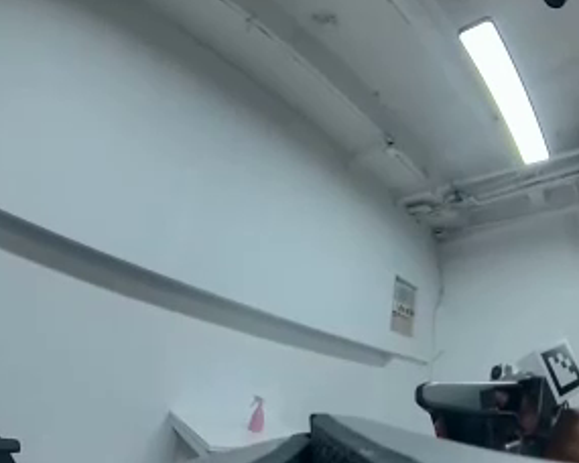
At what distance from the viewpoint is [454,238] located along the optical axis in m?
3.554

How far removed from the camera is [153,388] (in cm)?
150.5

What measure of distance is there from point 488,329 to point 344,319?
1752mm

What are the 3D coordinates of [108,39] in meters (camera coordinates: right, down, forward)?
(-1.100, -1.190, 1.617)

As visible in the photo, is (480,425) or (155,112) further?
(155,112)

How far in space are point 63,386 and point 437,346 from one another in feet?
11.284

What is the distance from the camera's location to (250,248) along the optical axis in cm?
194.5

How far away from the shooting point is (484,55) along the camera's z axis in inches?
54.80

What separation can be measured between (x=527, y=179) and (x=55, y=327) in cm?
378.9

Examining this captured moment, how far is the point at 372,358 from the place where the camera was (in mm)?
2691

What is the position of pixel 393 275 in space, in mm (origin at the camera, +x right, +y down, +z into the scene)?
(1010, 417, 2871)

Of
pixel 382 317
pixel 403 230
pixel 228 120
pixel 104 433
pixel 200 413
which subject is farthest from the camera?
pixel 403 230

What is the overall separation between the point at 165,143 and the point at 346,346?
6.857 feet

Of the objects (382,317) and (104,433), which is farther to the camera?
(382,317)

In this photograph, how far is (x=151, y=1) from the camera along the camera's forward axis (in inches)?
69.96

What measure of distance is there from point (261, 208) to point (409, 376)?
251.4 cm

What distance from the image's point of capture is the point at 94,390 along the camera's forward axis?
1.319 metres

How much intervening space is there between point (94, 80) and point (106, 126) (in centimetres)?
30.7

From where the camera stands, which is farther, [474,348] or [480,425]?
[474,348]

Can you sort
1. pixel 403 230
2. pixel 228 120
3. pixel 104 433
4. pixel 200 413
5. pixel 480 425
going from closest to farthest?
pixel 480 425 < pixel 104 433 < pixel 200 413 < pixel 228 120 < pixel 403 230

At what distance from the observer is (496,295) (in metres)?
2.857

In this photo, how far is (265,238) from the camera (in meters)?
2.031

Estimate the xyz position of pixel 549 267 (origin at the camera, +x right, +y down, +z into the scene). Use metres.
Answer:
(2.643, 0.301, 2.529)
